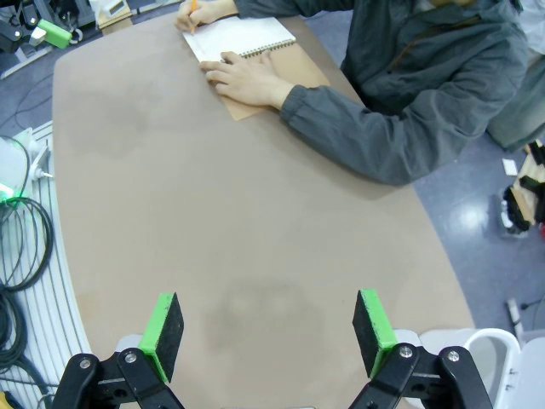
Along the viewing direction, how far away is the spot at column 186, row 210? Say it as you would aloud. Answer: Forty-six centimetres
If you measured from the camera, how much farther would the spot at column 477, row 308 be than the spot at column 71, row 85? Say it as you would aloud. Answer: Seventy-nine centimetres
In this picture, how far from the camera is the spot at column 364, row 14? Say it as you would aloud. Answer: Fifty-four centimetres
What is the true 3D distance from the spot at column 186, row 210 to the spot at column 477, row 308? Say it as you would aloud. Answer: One hundred fifty-seven centimetres
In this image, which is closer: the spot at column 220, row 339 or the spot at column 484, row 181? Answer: The spot at column 220, row 339
